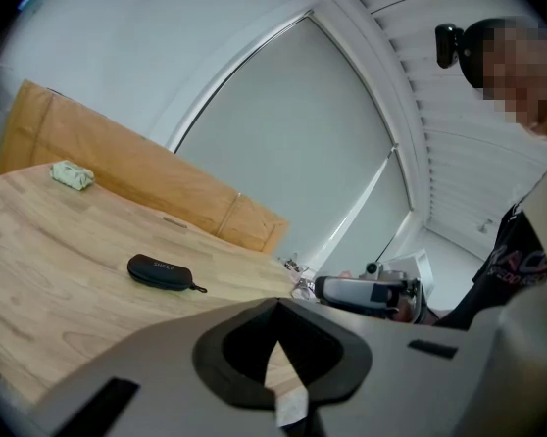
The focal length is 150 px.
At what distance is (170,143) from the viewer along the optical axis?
0.604 meters

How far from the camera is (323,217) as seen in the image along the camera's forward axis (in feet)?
4.461

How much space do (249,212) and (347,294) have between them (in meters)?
0.756

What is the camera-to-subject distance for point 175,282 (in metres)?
0.304

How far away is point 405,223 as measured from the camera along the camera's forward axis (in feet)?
7.289

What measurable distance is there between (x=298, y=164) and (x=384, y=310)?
1.071m

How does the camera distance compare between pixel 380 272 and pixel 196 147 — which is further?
pixel 196 147

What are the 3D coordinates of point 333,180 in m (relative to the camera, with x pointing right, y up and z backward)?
(0.537, 0.342, -1.253)

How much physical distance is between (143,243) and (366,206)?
6.248 ft

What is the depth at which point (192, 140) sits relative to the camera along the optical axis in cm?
74.0

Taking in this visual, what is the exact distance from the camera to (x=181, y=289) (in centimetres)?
32.0

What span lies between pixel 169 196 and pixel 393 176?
2.333 meters

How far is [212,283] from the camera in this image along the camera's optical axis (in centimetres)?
42.8

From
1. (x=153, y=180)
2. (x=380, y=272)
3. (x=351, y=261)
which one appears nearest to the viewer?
(x=380, y=272)

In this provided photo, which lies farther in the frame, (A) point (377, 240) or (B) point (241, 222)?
(A) point (377, 240)

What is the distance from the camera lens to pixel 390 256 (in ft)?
7.249

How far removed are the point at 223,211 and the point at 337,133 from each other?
1.096 metres

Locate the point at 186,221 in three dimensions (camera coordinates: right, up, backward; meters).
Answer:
(-0.439, -0.014, -0.689)

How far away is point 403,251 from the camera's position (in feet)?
7.226

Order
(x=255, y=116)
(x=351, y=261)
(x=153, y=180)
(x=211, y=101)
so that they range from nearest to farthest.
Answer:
(x=153, y=180) < (x=211, y=101) < (x=255, y=116) < (x=351, y=261)

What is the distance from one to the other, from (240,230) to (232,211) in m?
0.132

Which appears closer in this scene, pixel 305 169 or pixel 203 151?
pixel 203 151

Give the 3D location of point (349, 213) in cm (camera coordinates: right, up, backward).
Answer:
(81.9, 6.4, -149.0)
